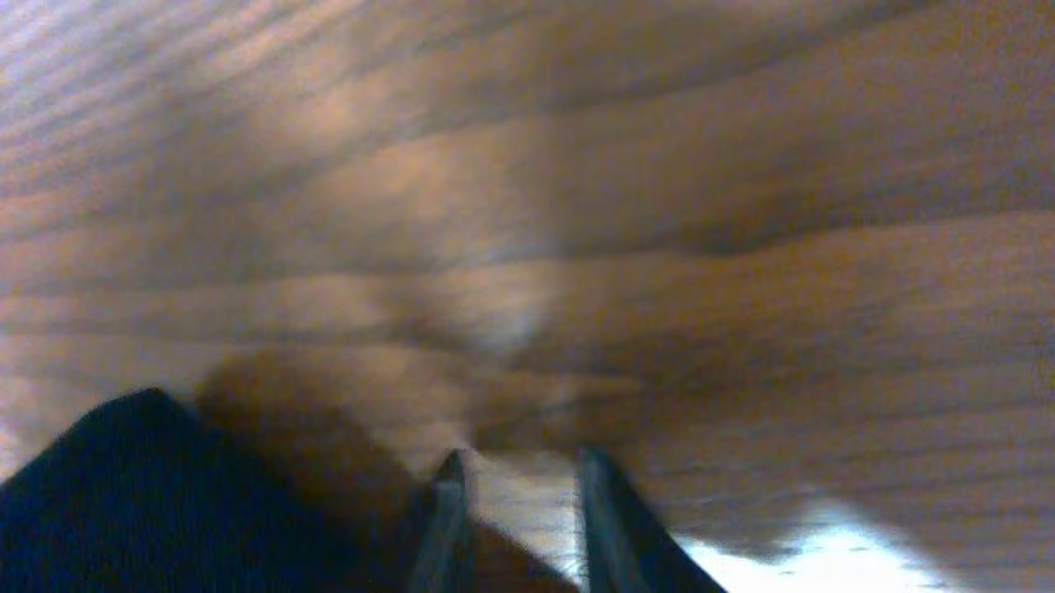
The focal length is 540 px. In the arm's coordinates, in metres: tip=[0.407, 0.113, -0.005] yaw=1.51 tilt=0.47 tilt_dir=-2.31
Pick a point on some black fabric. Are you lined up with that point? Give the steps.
Black fabric: at (144, 511)
Going straight down, the gripper lands at: (534, 474)
Gap right in the image ≈ -0.070 m
Gap up in the image ≈ -0.008 m
Image right, in the arm's axes = (cos(yaw), sin(yaw)) = (cos(1.51), sin(1.51)) = (0.061, 0.998)
Image up, in the arm's axes = (-sin(yaw), cos(yaw)) = (-0.998, 0.061)
Move = gap right × image right + gap up × image up = -0.070 × (0.061, 0.998) + (-0.008) × (-0.998, 0.061) = (0.004, -0.070) m
New position = tip + move = (0.407, 0.113) + (0.004, -0.070) = (0.411, 0.043) m
Distance to move = √(0.004² + (-0.070)²) = 0.070 m
Lined up (within 0.02 m)? 0.070 ≥ 0.02, so no
